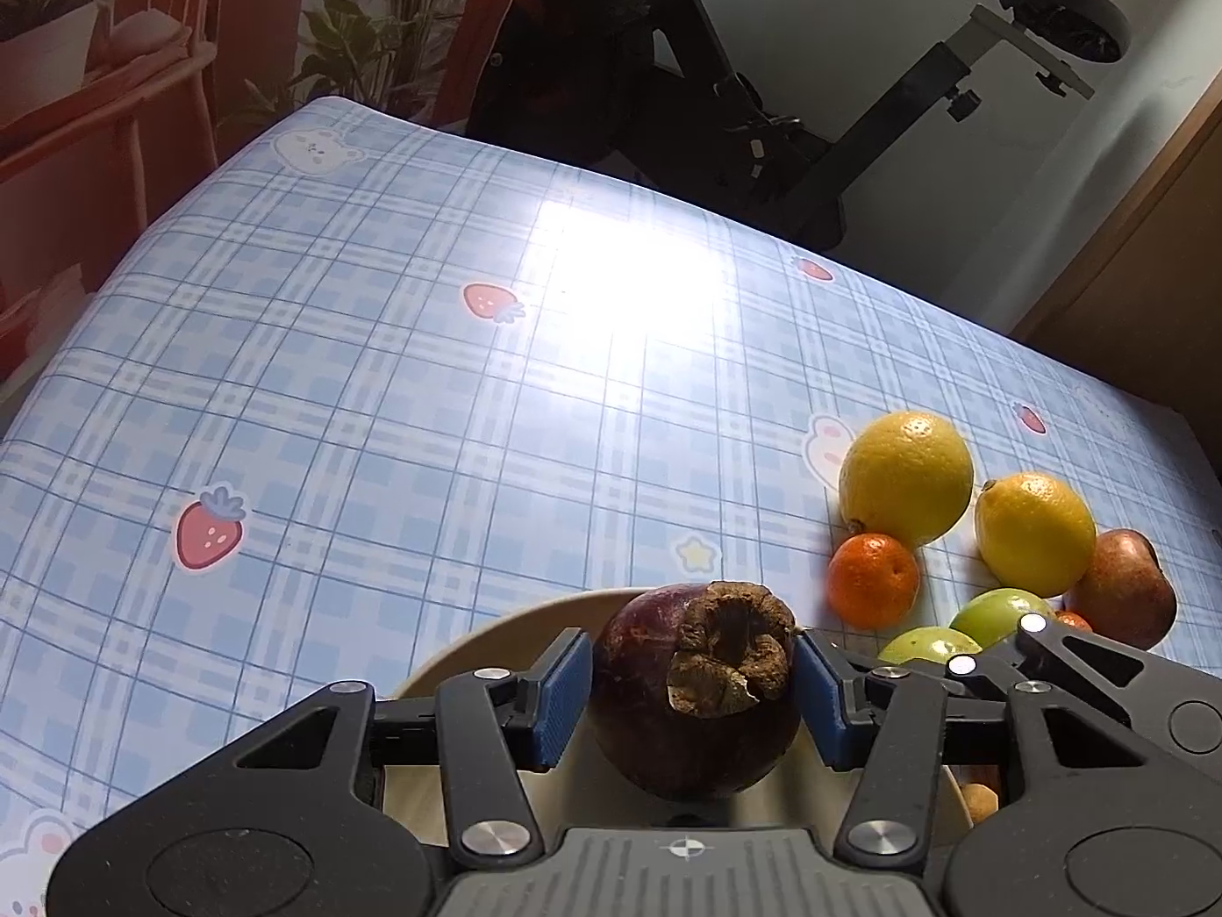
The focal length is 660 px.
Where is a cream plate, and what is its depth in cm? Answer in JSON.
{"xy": [492, 641], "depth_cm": 15.9}
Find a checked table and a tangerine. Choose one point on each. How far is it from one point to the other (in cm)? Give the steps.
Checked table: at (352, 387), depth ≈ 22.3 cm
Tangerine: at (874, 580), depth ≈ 22.9 cm
Difference across the image ≈ 20.7 cm
Depth difference = 22.9 - 22.3 = 0.6 cm
Straight-line distance = √(difference across the image² + depth difference²) = √(20.7² + 0.6²) = 20.7 cm
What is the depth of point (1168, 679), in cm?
14.3
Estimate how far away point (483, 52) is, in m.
0.829
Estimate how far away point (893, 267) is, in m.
1.255
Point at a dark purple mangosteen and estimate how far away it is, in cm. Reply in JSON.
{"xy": [698, 685], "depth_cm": 13.7}
